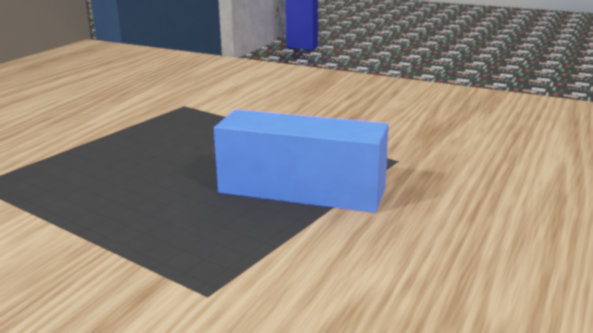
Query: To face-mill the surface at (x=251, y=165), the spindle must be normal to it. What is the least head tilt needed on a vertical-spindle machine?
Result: 90°
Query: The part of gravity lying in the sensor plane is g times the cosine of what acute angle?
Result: 24°
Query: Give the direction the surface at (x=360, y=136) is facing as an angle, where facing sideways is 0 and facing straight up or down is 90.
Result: 89°
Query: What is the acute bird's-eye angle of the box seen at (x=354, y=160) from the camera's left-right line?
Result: 17°
